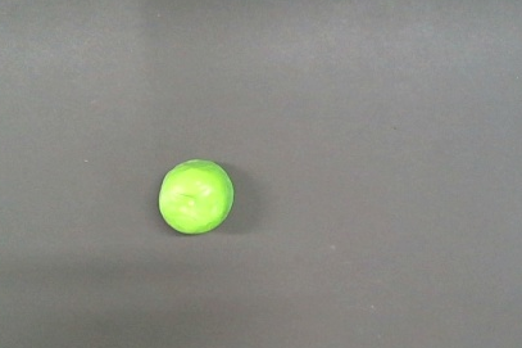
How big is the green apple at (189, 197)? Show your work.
True size ≈ 7.8 cm
Edges: (158, 197), (234, 197)
Apparent size = 234 − 158 = 76 px
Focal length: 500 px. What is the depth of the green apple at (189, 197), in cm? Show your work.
Depth = focal length × true size ÷ apparent size = 500 × 7.8 ÷ 76 = 51.3 cm
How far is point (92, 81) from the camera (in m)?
0.530
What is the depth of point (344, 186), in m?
0.551
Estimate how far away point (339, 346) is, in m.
0.598
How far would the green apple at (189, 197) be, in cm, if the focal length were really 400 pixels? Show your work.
Depth = focal length × true size ÷ apparent size = 400 × 7.8 ÷ 76 = 41.1 cm
